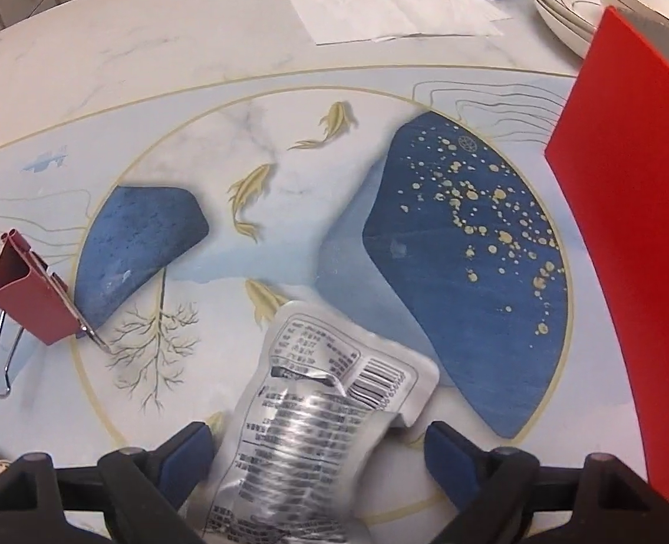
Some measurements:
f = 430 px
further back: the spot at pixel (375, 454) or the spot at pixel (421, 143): the spot at pixel (421, 143)
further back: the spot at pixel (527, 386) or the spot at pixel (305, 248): the spot at pixel (305, 248)
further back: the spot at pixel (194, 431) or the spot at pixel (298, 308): the spot at pixel (298, 308)
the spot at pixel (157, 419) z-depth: 0.16 meters
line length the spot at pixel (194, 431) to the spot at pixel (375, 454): 0.07 meters
